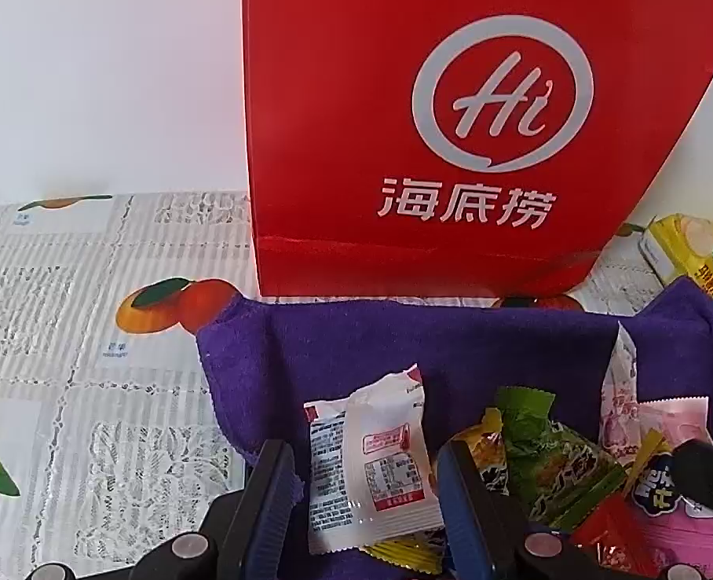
[request] How much is the distance from the spot at pixel (504, 392) to the spot at pixel (569, 138)? I need it in mm. Return JSON.
[reply] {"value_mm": 128}
[request] How far back from the lens is the spot at pixel (569, 138)? I need it in mm. Return JSON.
[reply] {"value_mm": 213}
[request] Figure out whether the spot at pixel (705, 141) or the spot at pixel (113, 382) is nearer the camera. Return JSON.
[reply] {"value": "spot at pixel (113, 382)"}
[request] distance from camera to the spot at pixel (535, 23)? I need it in mm. Return JSON.
[reply] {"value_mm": 164}
